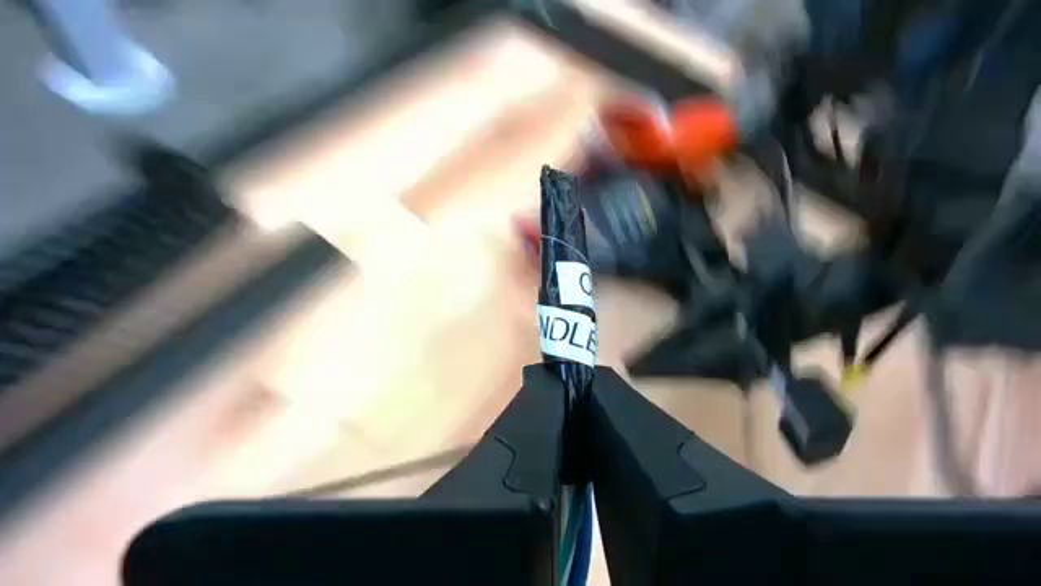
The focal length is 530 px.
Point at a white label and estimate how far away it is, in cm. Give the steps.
Position in the image: (565, 326)
Edges: (540, 329), (596, 342)
Apparent span = sqrt((596 - 540)^2 + (342 - 329)^2) = 57 px
True span ≈ 1.1 cm
Depth = focal length * true span / apparent span = 530 * 1.1 / 57 = 10.2 cm
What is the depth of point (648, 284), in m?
0.491
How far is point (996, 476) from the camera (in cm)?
45.7
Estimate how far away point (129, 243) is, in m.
0.425
